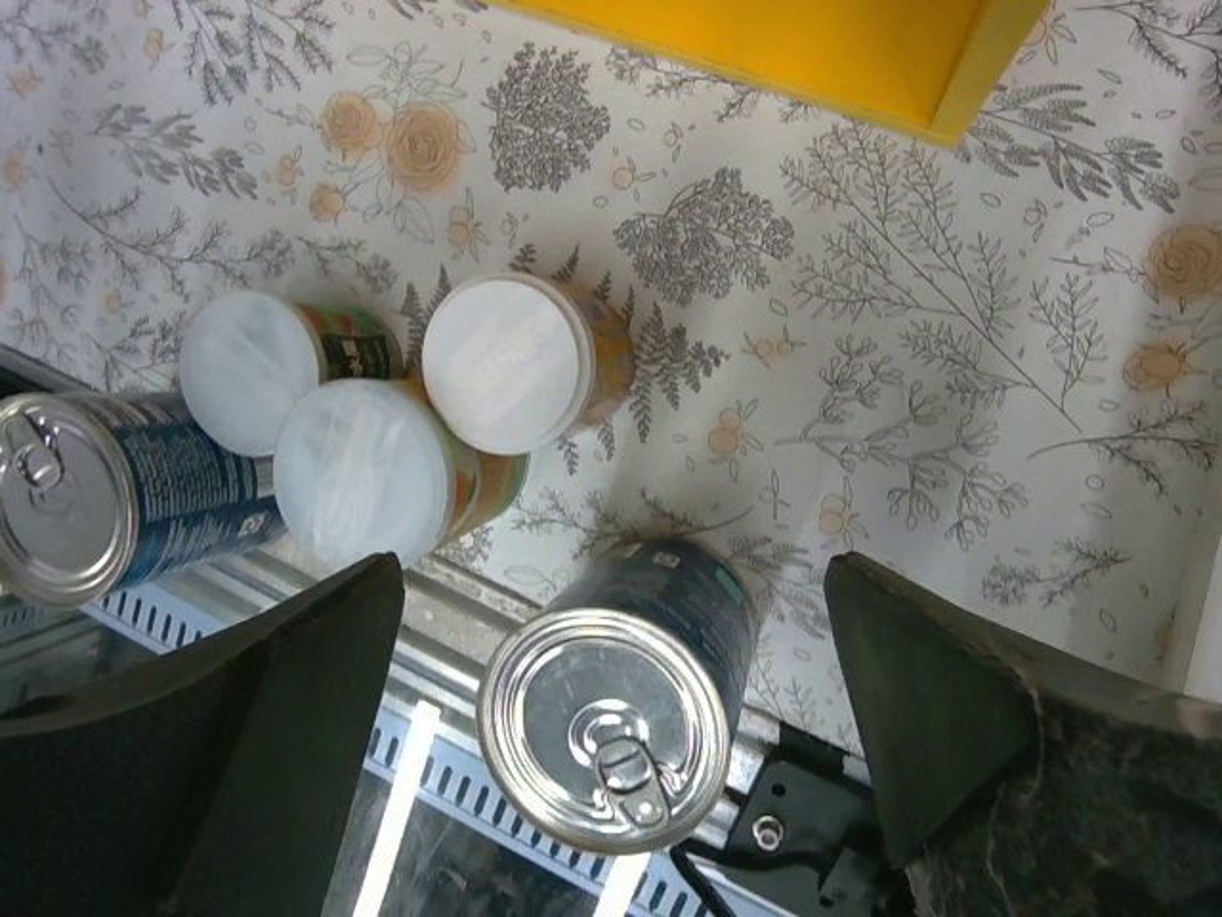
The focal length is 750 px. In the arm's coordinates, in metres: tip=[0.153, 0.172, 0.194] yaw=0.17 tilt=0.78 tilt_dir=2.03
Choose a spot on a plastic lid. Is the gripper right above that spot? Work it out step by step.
Plastic lid: pixel (506, 362)
Where the gripper would land: (735, 453)
Offset right in the picture ≈ -0.073 m
Offset up in the picture ≈ 0.041 m
Picture right, in the arm's axes = (cos(yaw), sin(yaw)) = (cos(0.17), sin(0.17)) = (0.986, 0.169)
Picture up, in the arm's axes = (-sin(yaw), cos(yaw)) = (-0.169, 0.986)
Move = offset right × picture right + offset up × picture up = -0.073 × (0.986, 0.169) + 0.041 × (-0.169, 0.986) = (-0.079, 0.028) m
Target = tip + move = (0.153, 0.172) + (-0.079, 0.028) = (0.074, 0.200) m
Distance to move = √((-0.079)² + 0.028²) = 0.084 m
Lined up (within 0.02 m)? 0.084 ≥ 0.02, so no
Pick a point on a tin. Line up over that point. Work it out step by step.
Tin: pixel (608, 707)
Where the gripper would land: (735, 453)
Offset right in the picture ≈ -0.026 m
Offset up in the picture ≈ -0.071 m
Picture right, in the arm's axes = (cos(yaw), sin(yaw)) = (cos(0.17), sin(0.17)) = (0.986, 0.169)
Picture up, in the arm's axes = (-sin(yaw), cos(yaw)) = (-0.169, 0.986)
Move = offset right × picture right + offset up × picture up = -0.026 × (0.986, 0.169) + (-0.071) × (-0.169, 0.986) = (-0.014, -0.074) m
Target = tip + move = (0.153, 0.172) + (-0.014, -0.074) = (0.139, 0.098) m
Distance to move = √((-0.014)² + (-0.074)²) = 0.075 m
Lined up before the move (within 0.02 m)? 0.075 ≥ 0.02, so no
